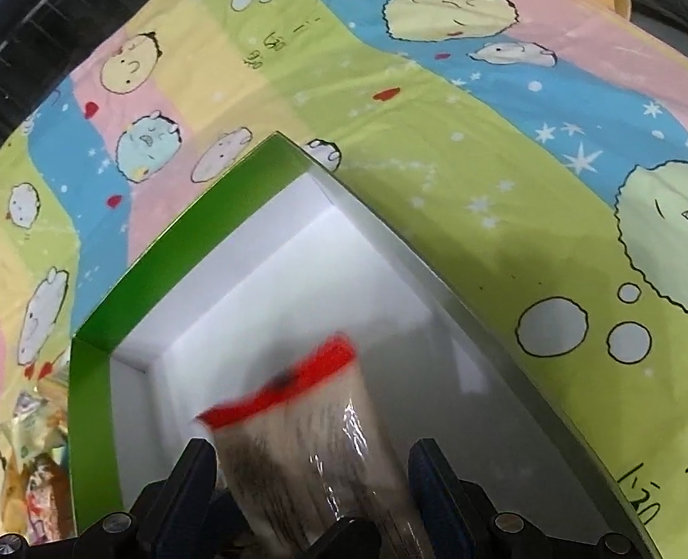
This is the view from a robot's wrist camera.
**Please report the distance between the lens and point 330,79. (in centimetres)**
40.1cm from the camera.

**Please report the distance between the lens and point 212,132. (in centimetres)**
Close to 45.9cm.

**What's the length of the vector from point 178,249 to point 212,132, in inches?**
About 11.3in.

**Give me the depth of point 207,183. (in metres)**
Maybe 0.386m.

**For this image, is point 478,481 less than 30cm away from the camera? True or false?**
true

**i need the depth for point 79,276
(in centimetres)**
Roughly 45.7cm from the viewpoint.

